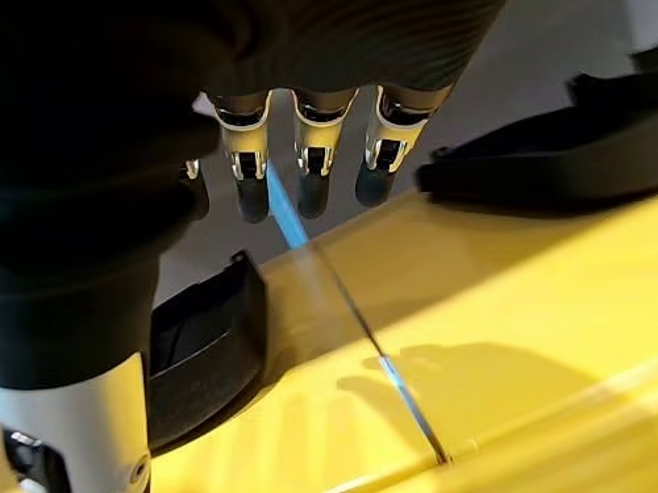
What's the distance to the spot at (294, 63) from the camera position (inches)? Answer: 3.0
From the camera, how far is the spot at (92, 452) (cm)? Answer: 7.0
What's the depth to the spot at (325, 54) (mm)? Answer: 76
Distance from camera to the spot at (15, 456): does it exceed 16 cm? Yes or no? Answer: no
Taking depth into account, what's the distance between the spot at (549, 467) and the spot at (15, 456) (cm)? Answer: 13.8
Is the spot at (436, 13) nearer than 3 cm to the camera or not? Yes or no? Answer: no
